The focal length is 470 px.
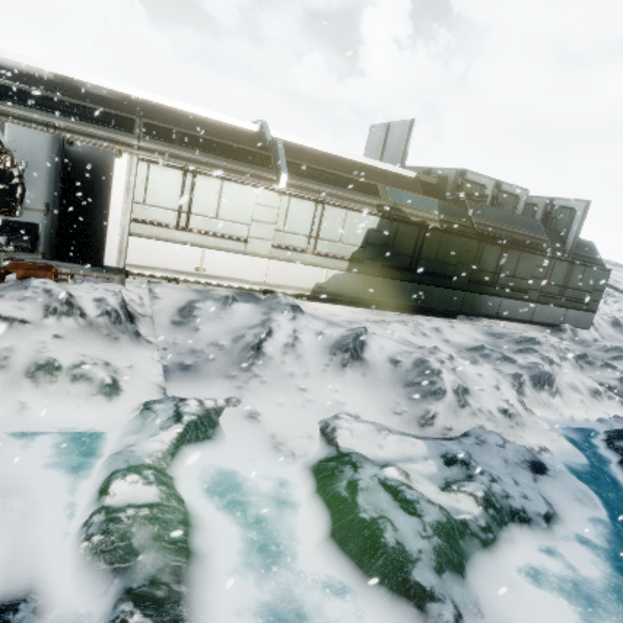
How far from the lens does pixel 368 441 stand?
7582mm

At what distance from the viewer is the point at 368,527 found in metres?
5.11

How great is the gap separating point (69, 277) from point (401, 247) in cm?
928

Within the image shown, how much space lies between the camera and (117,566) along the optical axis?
414cm

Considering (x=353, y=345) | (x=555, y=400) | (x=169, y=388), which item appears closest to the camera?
(x=169, y=388)

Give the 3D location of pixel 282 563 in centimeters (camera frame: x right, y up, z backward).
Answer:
(-32, -279, -506)

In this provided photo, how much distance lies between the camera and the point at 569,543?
20.6ft

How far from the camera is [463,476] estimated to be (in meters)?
6.91

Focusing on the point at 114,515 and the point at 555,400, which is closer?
the point at 114,515

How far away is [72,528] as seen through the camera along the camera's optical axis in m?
4.76

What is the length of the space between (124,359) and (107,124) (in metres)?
11.2

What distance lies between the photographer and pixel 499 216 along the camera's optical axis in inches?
623

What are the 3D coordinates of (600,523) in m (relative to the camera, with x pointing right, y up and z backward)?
(4.45, -3.27, -7.08)

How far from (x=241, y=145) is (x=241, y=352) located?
265 inches

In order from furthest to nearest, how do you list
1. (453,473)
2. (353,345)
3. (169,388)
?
(353,345) → (169,388) → (453,473)

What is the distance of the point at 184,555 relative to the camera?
4.44 meters

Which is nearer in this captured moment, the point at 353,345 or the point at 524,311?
the point at 353,345

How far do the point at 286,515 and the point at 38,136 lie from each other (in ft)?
29.9

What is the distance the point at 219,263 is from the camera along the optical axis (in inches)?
487

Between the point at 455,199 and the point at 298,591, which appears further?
the point at 455,199

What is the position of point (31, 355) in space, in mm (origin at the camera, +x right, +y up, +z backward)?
(-4259, -671, -7084)

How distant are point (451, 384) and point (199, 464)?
5517 mm

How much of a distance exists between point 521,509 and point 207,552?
442cm
